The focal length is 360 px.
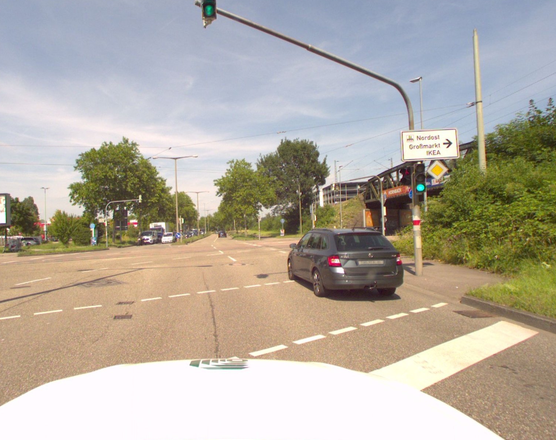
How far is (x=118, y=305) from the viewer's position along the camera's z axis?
672 cm

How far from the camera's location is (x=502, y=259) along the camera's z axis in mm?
11458

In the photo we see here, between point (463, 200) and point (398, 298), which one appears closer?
point (398, 298)

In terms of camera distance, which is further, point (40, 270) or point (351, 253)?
point (40, 270)

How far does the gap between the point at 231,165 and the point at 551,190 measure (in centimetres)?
4794

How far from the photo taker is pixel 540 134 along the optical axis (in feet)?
61.4

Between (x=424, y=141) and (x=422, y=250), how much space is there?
20.7 feet

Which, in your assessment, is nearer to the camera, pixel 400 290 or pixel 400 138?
pixel 400 290

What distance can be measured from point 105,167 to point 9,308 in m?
37.9

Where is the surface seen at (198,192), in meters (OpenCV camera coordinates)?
(-18.15, -5.94, 77.54)

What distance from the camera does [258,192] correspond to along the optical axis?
179 ft

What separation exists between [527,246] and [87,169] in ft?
140

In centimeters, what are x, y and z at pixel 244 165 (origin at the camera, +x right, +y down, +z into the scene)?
(-582, -862, 5677)

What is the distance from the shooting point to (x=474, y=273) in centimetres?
1151

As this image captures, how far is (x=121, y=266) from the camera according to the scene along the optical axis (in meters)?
13.9

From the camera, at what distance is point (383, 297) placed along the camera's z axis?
25.9 feet

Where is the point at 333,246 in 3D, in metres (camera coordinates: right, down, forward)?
(1.03, 0.52, 7.47)

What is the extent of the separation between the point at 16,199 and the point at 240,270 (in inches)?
1833

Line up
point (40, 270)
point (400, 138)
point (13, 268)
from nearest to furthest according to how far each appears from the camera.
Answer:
point (400, 138), point (40, 270), point (13, 268)

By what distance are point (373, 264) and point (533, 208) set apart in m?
7.27

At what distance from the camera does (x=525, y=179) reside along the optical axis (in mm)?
14638

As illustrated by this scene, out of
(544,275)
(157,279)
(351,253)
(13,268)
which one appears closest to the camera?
(351,253)

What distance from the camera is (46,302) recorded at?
22.2 feet
